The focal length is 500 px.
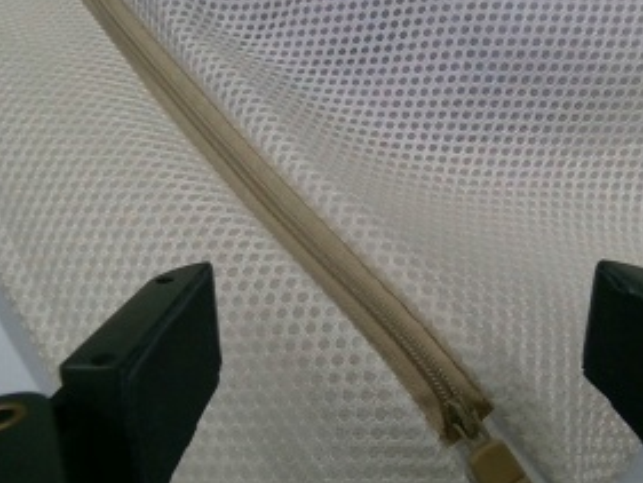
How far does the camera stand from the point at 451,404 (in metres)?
0.11

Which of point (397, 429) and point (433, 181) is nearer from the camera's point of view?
point (397, 429)

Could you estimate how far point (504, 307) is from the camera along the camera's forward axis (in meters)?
0.13

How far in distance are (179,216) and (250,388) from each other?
59 mm

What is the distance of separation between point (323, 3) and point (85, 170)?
11.6 cm

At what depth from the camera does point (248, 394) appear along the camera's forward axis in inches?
4.37

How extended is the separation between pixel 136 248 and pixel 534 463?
113 millimetres

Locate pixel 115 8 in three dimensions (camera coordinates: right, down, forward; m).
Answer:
(-0.091, -0.104, 0.230)

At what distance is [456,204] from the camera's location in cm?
18.3

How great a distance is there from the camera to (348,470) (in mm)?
98

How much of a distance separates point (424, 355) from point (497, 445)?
2.7 cm

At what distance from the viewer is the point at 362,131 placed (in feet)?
0.66

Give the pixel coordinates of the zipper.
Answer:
(312, 234)

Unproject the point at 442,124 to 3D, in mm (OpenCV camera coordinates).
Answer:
(49, -47, 198)

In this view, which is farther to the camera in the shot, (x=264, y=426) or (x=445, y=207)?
(x=445, y=207)

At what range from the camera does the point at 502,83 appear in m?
0.19

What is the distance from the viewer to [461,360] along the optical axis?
119mm
